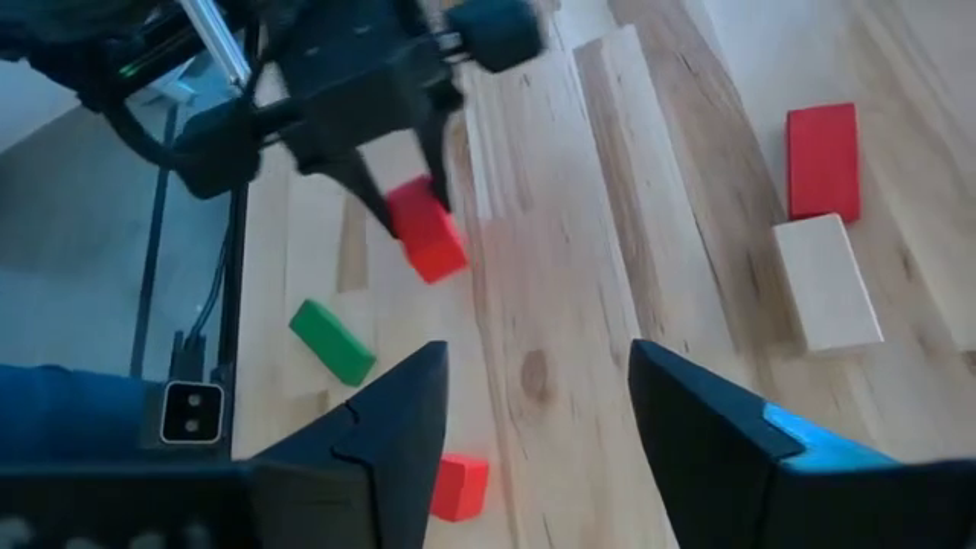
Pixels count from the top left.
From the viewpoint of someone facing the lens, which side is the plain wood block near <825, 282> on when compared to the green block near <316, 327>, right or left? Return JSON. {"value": "left"}
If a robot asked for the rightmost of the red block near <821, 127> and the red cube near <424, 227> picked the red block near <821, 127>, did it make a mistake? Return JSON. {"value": "no"}
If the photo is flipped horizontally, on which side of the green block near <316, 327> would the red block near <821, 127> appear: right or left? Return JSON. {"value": "left"}
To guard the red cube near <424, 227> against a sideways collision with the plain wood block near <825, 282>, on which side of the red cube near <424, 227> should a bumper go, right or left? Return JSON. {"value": "right"}
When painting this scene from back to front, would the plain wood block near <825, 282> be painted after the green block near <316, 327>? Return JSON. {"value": "yes"}
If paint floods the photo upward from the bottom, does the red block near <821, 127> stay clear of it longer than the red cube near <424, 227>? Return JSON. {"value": "yes"}
